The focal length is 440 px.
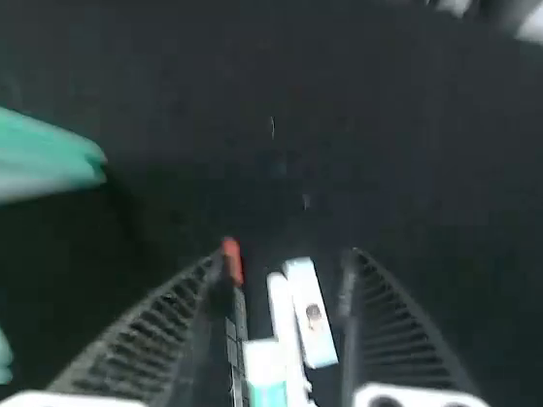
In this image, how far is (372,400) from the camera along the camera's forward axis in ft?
0.254

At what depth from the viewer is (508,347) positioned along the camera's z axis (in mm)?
294

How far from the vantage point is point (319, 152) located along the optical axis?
0.329 m

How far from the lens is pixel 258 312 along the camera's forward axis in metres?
0.281

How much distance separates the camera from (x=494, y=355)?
0.291 meters

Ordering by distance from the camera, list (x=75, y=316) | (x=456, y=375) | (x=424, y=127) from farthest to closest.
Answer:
(x=424, y=127)
(x=75, y=316)
(x=456, y=375)

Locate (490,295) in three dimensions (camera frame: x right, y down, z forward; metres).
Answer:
(0.149, 0.063, 0.305)

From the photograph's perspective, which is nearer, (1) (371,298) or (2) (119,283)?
(1) (371,298)

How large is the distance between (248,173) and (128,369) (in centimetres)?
23.5

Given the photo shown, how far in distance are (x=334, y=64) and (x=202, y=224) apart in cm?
17.3

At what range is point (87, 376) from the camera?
84 millimetres

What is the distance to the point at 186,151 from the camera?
317mm

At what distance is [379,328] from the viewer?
97 millimetres

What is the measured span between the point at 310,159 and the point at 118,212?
0.461 feet

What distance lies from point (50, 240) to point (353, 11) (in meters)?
0.301

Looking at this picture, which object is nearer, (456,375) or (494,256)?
(456,375)

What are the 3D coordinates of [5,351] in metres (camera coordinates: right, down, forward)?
(-0.153, 0.085, 0.252)

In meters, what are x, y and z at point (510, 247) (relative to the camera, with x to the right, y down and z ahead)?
(0.171, 0.031, 0.320)

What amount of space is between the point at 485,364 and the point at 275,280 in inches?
5.75

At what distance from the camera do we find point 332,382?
0.886ft

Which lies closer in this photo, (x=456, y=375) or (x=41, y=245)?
(x=456, y=375)

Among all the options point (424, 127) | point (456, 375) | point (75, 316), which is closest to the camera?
point (456, 375)

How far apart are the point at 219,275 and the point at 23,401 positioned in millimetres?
56
